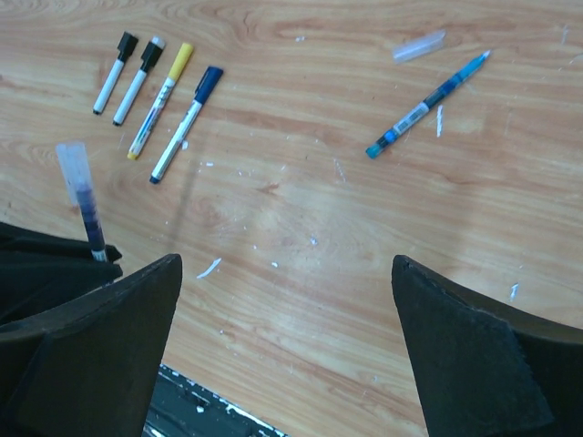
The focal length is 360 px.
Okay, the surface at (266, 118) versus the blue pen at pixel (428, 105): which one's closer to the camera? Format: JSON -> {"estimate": "blue pen at pixel (428, 105)"}
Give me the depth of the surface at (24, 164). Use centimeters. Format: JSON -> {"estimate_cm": 48}
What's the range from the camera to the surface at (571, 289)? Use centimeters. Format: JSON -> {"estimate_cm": 24}
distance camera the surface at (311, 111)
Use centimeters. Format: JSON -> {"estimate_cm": 33}
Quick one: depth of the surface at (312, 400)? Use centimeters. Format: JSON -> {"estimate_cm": 30}
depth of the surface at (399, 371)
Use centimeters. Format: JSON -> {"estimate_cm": 28}
